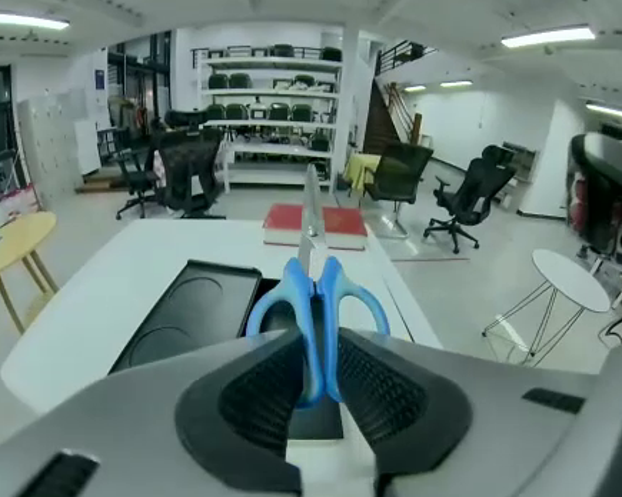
<question>From this vantage point, how far off is the box at [186, 309], in feet?</question>
<answer>Estimated at 1.0 ft.</answer>
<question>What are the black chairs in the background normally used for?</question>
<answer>Sitting on</answer>
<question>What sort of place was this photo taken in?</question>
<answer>It looks like an indoor office or workshop space with white walls and bright ceiling lights.</answer>
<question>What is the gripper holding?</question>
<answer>Scissors with blue handles</answer>
